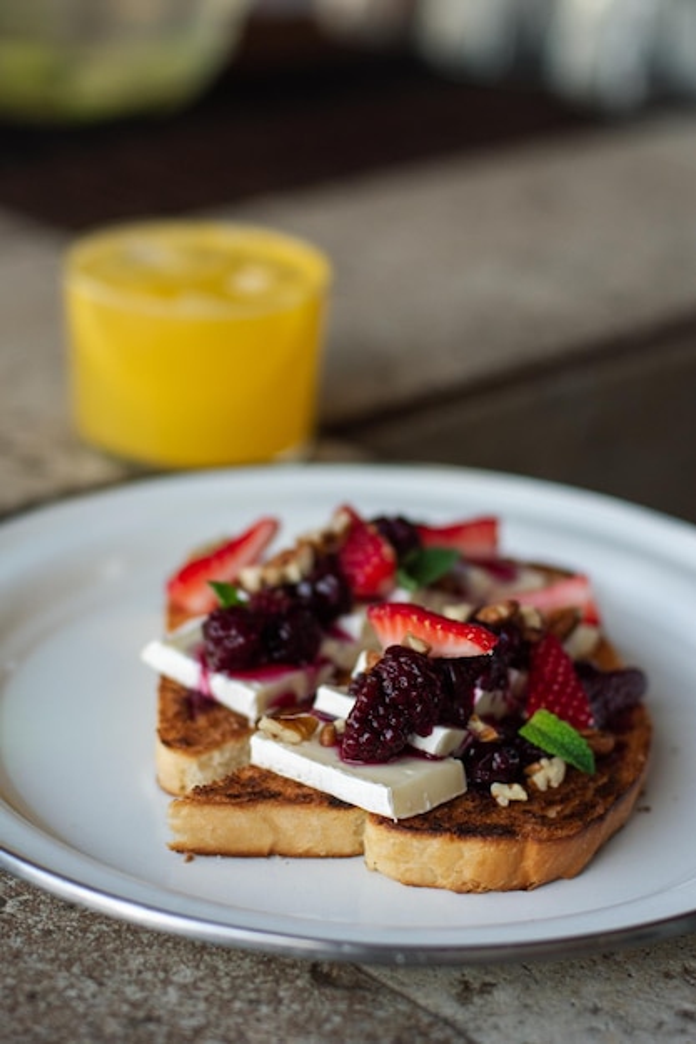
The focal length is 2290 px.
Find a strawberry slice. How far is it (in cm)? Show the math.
Location: (428, 629)
Endpoints: (368, 616), (494, 644)
Apparent size = √((494 - 368)² + (644 - 616)²) = 129 px
True size ≈ 3.1 cm
Depth = focal length × true size / apparent size = 2290 × 3.1 / 129 = 55.0 cm
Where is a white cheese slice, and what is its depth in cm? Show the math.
Location: (364, 781)
Endpoints: (251, 756), (463, 793)
Apparent size = √((463 - 251)² + (793 - 756)²) = 215 px
True size ≈ 5.0 cm
Depth = focal length × true size / apparent size = 2290 × 5.0 / 215 = 53.3 cm
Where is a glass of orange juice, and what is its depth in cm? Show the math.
Location: (196, 341)
Endpoints: (69, 321), (316, 361)
Apparent size = √((316 - 69)² + (361 - 321)²) = 250 px
True size ≈ 8.4 cm
Depth = focal length × true size / apparent size = 2290 × 8.4 / 250 = 76.9 cm
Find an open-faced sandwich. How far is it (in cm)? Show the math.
Location: (394, 707)
Endpoints: (144, 657), (645, 747)
Apparent size = √((645 - 144)² + (747 - 657)²) = 509 px
True size ≈ 12.3 cm
Depth = focal length × true size / apparent size = 2290 × 12.3 / 509 = 55.3 cm
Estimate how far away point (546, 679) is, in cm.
55.5
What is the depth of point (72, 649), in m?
0.623
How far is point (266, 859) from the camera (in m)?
0.532
